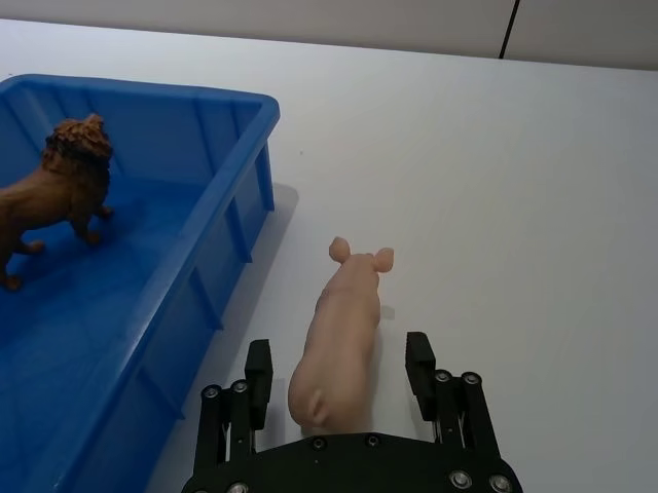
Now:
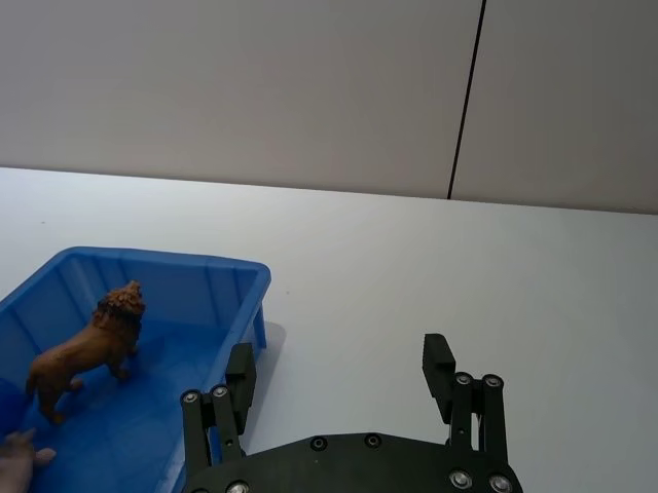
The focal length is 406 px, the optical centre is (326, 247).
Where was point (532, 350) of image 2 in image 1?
[612, 228]
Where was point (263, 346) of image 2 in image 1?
[270, 208]
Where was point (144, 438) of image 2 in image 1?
[119, 310]
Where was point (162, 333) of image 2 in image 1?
[145, 194]
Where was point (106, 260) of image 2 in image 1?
[62, 92]
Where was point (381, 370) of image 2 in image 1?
[420, 243]
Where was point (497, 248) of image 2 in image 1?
[564, 113]
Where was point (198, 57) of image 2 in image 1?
out of view
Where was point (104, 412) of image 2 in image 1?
[70, 280]
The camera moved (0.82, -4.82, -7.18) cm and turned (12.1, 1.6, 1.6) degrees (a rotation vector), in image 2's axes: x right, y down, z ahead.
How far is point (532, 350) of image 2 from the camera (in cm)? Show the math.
In image 1: (612, 228)
Lens distortion: small
Without the rotation = (612, 228) rotated by (-12.1, -1.6, -1.6) degrees = (599, 306)
Shift in x = 599 − 532 = 67 px
Pixels from centre = 599 − 326 = 273 px
Depth = (focal length × move right − pixels from centre × move ahead) / shift = (406 × 0.82 − 273 × (-7.18)) / 67 = (332.92 − (-1960.14)) / 67 = 2293.06 / 67 = 34.2 cm
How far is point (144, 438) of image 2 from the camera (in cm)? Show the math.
In image 1: (119, 310)
Lens distortion: small
Without the rotation = (119, 310) rotated by (-12.1, -1.6, -1.6) degrees = (95, 411)
Shift in x = 95 − 144 = -49 px
Pixels from centre = 95 − 326 = -231 px
Depth = (focal length × move right − pixels from centre × move ahead) / shift = (406 × 0.82 − (-231) × (-7.18)) / (-49) = (332.92 − 1658.58) / (-49) = -1325.66 / (-49) = 27.1 cm
